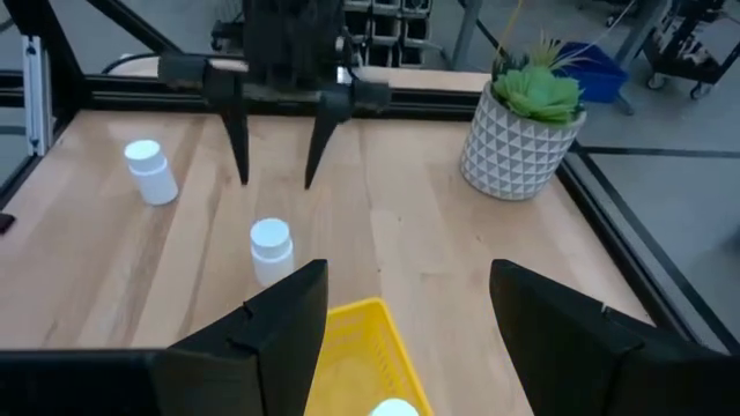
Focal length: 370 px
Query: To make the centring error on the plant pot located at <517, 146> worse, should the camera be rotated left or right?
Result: Left.
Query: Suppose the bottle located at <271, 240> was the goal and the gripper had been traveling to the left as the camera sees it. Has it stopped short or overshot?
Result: Stopped short.
